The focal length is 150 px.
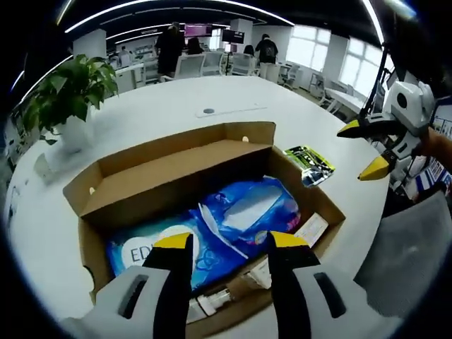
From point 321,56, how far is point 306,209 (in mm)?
5540

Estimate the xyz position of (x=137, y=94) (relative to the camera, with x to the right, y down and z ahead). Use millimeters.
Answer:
(-504, -395, 622)

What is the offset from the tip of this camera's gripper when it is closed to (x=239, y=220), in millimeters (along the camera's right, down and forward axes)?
(12, 12, 47)

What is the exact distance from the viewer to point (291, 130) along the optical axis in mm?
448

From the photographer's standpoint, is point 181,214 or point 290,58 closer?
point 181,214

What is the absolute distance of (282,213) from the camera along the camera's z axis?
18.0 centimetres

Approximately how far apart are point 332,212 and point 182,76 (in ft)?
7.072

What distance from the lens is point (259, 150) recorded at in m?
0.210

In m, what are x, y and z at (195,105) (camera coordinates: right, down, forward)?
(-0.134, -0.232, 0.512)

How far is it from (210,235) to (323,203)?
0.147m

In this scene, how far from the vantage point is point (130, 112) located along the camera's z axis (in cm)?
46.6

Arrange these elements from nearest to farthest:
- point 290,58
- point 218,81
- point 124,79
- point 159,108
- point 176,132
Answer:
point 176,132 < point 159,108 < point 218,81 < point 124,79 < point 290,58

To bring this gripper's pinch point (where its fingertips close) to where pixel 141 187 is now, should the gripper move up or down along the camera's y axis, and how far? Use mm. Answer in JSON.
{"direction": "up", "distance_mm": 28}

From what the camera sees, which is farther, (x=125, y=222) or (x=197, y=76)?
(x=197, y=76)

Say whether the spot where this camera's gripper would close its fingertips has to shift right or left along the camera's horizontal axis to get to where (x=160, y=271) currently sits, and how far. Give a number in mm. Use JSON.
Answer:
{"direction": "left", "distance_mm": 28}

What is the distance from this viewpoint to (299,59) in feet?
12.526

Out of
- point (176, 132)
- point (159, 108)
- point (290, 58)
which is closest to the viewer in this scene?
point (176, 132)

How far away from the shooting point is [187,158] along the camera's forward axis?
0.245 metres

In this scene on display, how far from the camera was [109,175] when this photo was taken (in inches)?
8.87

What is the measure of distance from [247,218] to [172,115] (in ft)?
1.380

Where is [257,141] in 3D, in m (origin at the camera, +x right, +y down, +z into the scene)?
(0.045, -0.047, 0.252)

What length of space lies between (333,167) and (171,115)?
1.691 feet

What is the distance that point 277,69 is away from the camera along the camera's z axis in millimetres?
3090

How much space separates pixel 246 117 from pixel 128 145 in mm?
373

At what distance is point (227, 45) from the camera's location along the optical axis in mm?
2916

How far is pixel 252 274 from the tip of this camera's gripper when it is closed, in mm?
59

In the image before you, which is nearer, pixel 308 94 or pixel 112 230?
pixel 112 230
